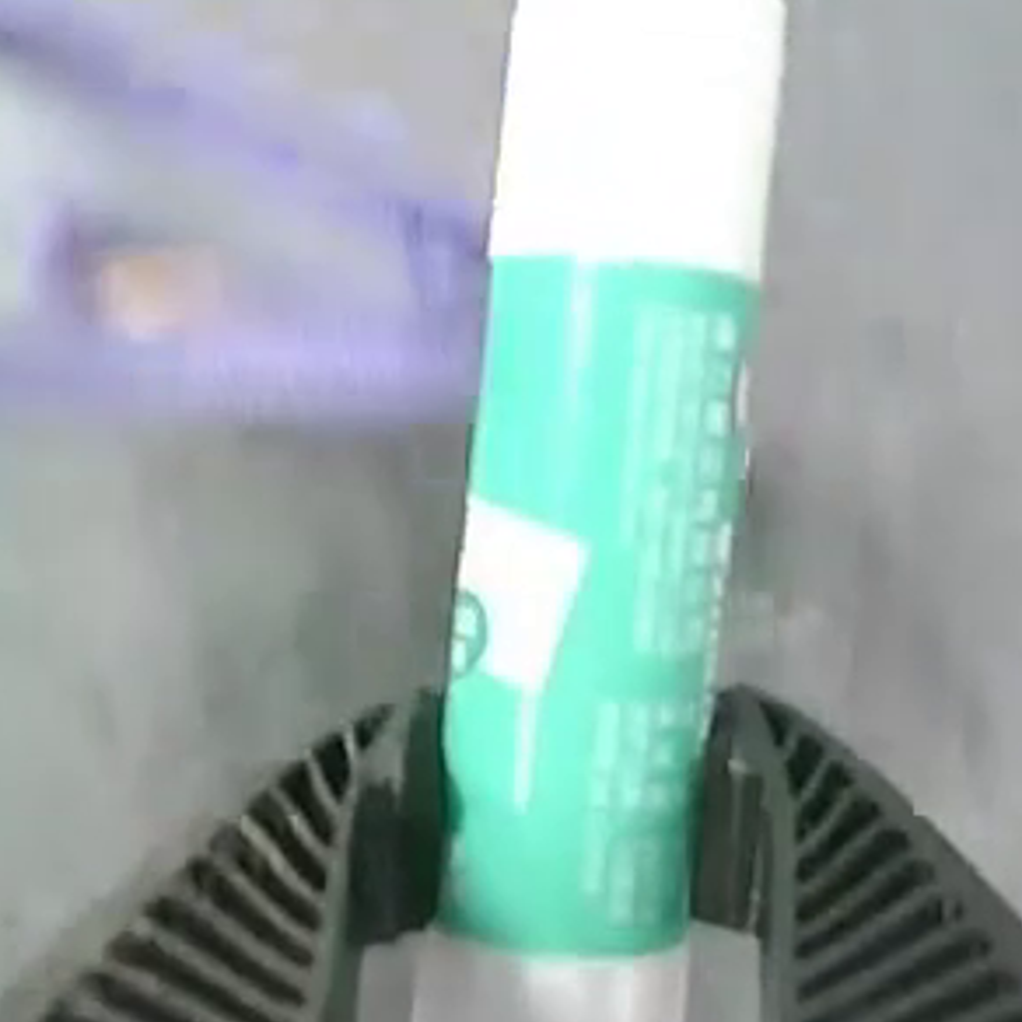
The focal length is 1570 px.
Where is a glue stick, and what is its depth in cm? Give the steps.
Pixel: (645, 50)
Edge pixels: (467, 531), (725, 557)
Apparent size = sqrt((725 - 467)^2 + (557 - 531)^2) = 259 px
Physical size ≈ 2.0 cm
Depth = focal length * physical size / apparent size = 1570 * 2.0 / 259 = 12.1 cm
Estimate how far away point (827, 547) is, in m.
0.364
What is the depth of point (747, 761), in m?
0.120
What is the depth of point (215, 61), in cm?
43.4
